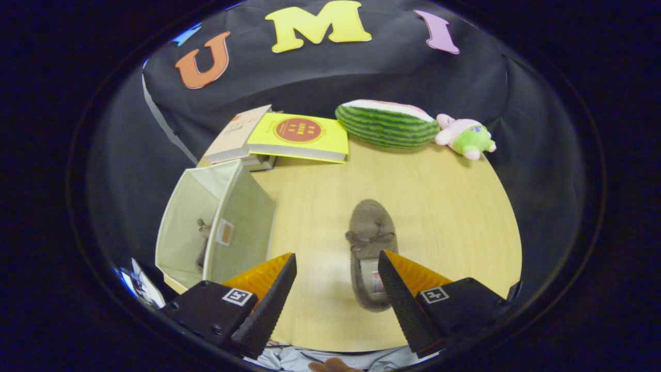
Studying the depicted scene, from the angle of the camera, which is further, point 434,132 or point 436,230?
point 434,132

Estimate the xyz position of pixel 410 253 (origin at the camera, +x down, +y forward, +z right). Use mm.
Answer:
(148, 281, 148)

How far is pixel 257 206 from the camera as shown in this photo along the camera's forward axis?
30.2cm

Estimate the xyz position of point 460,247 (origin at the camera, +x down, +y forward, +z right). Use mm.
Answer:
(152, 266, 278)

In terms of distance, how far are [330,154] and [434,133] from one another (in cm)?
29.4

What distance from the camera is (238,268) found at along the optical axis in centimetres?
21.3

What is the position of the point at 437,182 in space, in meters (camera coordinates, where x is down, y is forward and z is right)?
(-0.016, 0.379, 0.270)

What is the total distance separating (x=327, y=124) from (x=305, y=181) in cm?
22.9

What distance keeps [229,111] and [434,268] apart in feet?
3.11

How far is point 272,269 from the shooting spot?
107 millimetres

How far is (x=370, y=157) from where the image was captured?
1.490 feet

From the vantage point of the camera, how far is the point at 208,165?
0.54m

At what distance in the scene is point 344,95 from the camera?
54.3 centimetres

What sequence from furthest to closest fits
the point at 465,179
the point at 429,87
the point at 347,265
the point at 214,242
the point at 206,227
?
the point at 429,87 → the point at 465,179 → the point at 206,227 → the point at 347,265 → the point at 214,242

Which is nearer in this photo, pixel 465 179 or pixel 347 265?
pixel 347 265

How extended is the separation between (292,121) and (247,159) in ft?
0.63

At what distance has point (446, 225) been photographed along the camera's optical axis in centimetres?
30.5

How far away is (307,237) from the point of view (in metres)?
0.32

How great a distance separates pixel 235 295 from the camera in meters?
0.06

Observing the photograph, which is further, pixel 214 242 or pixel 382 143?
pixel 382 143

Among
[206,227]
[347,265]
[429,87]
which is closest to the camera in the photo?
[347,265]

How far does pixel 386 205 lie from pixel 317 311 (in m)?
0.29

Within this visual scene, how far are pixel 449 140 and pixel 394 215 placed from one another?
0.30m
